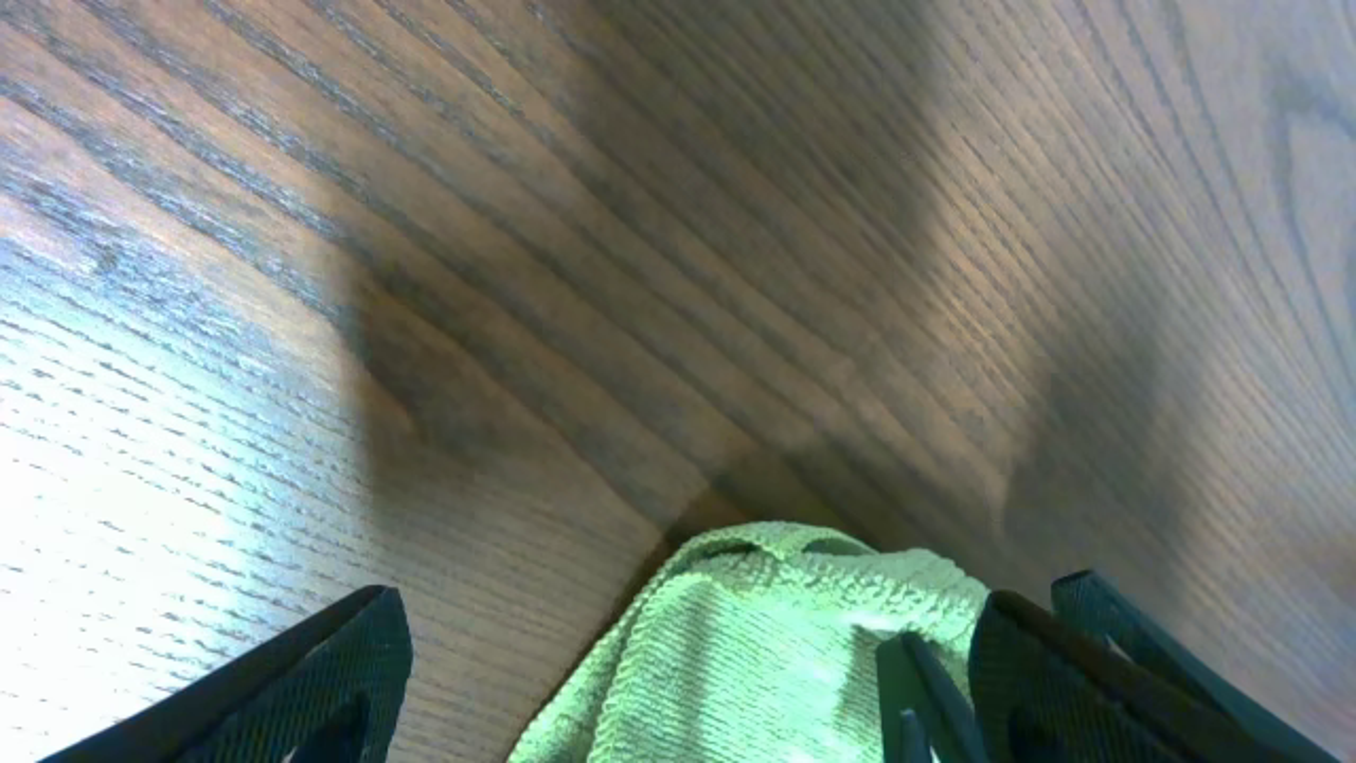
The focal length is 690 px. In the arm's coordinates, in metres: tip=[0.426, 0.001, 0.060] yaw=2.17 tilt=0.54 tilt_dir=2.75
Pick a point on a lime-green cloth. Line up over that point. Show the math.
Lime-green cloth: at (727, 675)
Where the gripper would land: (541, 482)
Offset right in the image ≈ 0.043 m
Offset up in the image ≈ -0.054 m
Image right, in the arm's axes = (cos(yaw), sin(yaw)) = (cos(2.17), sin(2.17)) = (-0.564, 0.826)
Image up, in the arm's axes = (-sin(yaw), cos(yaw)) = (-0.826, -0.564)
Move = offset right × image right + offset up × image up = 0.043 × (-0.564, 0.826) + (-0.054) × (-0.826, -0.564) = (0.020, 0.066) m
New position = tip + move = (0.426, 0.001) + (0.020, 0.066) = (0.446, 0.067) m
Distance to move = √(0.020² + 0.066²) = 0.069 m
Lined up before moving (within 0.02 m)? 0.069 ≥ 0.02, so no
